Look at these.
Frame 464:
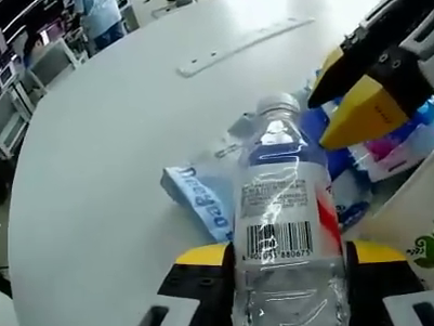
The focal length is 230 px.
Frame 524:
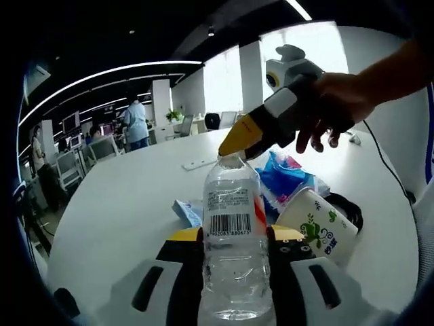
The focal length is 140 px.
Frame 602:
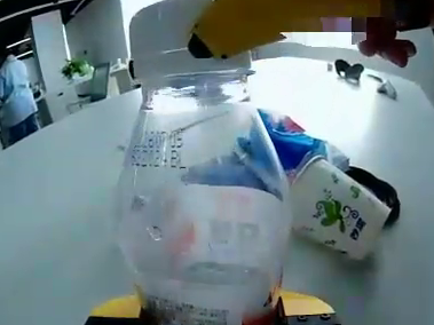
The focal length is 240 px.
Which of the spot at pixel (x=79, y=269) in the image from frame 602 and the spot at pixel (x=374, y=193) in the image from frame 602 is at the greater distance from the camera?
spot at pixel (x=374, y=193) in the image from frame 602
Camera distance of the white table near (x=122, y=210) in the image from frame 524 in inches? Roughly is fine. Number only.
9
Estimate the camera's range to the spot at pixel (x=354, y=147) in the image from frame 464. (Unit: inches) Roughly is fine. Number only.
6
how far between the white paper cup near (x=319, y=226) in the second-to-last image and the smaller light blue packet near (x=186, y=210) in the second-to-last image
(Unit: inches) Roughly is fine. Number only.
7
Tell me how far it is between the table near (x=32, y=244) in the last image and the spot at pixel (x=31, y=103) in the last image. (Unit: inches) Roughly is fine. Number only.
93
